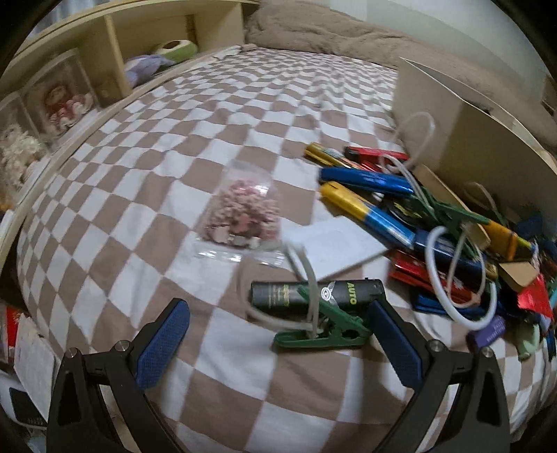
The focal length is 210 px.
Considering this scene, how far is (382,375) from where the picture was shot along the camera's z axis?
91 mm

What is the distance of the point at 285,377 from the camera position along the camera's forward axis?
92 mm

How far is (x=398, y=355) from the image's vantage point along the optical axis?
7.0 centimetres

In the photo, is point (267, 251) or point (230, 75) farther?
point (230, 75)

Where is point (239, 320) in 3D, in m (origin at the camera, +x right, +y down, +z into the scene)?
(-0.020, 0.044, 0.108)

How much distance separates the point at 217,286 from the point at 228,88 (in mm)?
389

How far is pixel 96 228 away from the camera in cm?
14.3

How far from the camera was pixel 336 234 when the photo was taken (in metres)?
0.14

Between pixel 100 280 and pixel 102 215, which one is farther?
pixel 102 215

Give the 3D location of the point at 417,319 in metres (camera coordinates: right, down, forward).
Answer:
(0.093, 0.053, 0.111)

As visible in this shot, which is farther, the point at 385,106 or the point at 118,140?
the point at 385,106

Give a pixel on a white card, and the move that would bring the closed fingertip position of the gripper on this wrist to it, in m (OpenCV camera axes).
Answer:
[334, 244], offset (0.038, -0.031, 0.007)

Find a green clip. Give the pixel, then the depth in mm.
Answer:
(323, 334), 100 mm

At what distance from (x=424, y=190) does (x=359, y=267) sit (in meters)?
0.10

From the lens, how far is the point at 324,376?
92 millimetres

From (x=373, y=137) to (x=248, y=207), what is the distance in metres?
0.21

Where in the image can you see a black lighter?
(273,296)

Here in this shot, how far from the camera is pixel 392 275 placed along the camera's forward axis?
0.396 ft

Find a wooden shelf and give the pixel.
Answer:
(104, 70)

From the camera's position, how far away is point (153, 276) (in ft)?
0.39

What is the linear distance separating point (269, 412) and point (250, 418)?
0.034 ft
